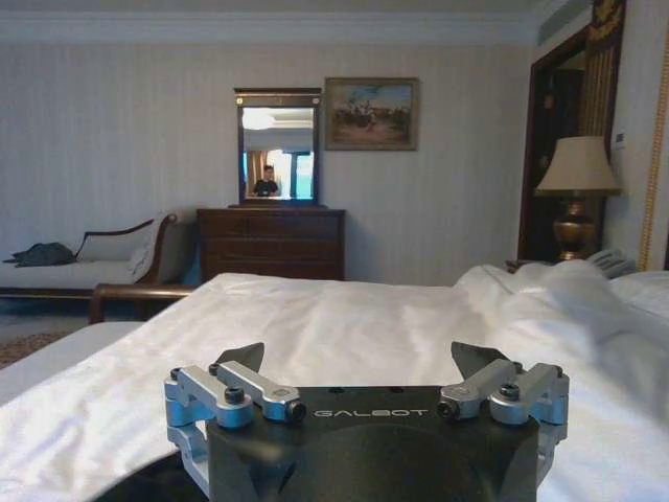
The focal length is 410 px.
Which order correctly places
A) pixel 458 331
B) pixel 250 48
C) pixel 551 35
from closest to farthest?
1. pixel 458 331
2. pixel 551 35
3. pixel 250 48

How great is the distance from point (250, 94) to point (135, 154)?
1.16 m

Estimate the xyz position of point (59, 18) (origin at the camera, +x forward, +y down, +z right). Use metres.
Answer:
(3.477, -2.017, -2.349)

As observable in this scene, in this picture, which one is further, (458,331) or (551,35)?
(551,35)

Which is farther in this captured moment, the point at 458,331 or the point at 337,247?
the point at 337,247

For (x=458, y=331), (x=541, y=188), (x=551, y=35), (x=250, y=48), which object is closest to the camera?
(x=458, y=331)

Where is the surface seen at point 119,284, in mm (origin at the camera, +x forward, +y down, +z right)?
(1829, 129, -964)

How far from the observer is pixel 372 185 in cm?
361.9

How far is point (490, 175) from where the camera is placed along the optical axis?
11.751 ft

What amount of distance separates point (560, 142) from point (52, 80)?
4032mm

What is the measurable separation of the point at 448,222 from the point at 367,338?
9.228 ft

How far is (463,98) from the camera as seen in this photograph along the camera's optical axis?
3499 millimetres

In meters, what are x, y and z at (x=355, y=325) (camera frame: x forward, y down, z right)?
(1.128, 0.191, 0.055)

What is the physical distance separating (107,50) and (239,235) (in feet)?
6.66

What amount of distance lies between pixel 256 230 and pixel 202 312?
6.512ft

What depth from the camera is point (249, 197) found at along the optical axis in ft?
11.90

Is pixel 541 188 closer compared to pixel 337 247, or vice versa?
pixel 541 188

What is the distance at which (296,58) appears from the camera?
347.8cm

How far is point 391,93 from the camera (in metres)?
3.50

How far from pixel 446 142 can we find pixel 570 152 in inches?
54.69

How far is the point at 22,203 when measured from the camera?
3706 mm

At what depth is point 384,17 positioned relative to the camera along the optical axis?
3.41m

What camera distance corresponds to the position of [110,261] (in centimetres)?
346.2
